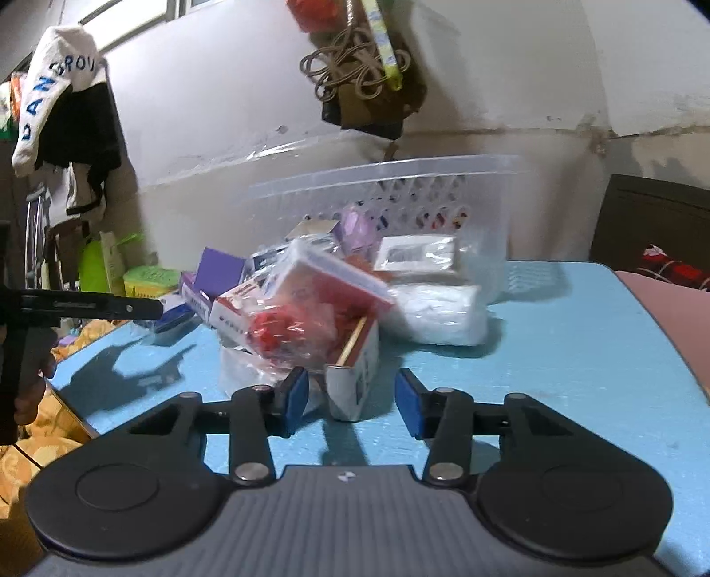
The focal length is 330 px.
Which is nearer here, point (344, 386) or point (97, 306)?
point (344, 386)

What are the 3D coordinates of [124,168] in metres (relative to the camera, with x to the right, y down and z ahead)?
(-0.900, -0.504, 1.001)

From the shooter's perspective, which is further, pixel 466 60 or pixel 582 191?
pixel 582 191

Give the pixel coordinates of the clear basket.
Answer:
(488, 178)

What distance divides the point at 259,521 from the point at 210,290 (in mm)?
247

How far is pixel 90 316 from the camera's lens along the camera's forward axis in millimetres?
183

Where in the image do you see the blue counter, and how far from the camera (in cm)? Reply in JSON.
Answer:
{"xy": [555, 320], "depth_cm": 22.5}

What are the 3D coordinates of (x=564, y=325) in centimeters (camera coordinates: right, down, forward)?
(16.2, 2.2, 21.6)

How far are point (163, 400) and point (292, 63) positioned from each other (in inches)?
42.18

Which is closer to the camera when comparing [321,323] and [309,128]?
[321,323]

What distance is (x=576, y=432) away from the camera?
2.42 inches

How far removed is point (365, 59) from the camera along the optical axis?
663 mm

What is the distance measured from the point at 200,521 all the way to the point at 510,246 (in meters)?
1.175

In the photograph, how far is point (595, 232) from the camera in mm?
957

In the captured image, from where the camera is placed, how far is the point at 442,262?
0.206 m

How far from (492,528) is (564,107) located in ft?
4.215

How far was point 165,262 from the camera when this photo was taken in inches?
44.58

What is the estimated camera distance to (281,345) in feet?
0.540

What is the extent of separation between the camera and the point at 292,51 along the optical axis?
854 mm
